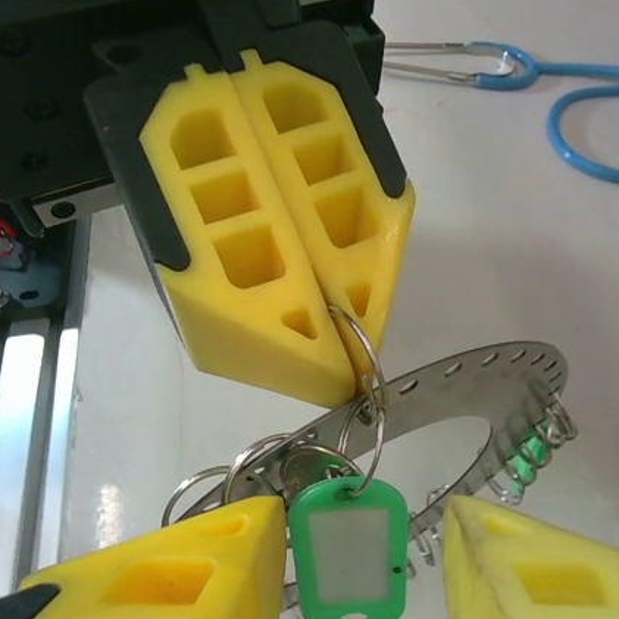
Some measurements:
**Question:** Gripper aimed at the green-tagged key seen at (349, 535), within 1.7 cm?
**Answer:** Yes

